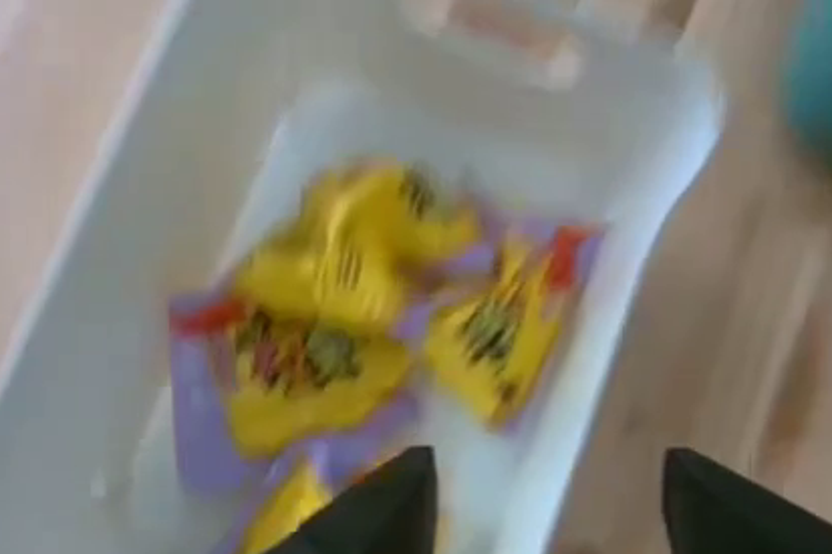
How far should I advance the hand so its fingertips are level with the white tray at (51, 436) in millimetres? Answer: 48
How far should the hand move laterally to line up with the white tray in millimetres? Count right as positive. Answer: -121
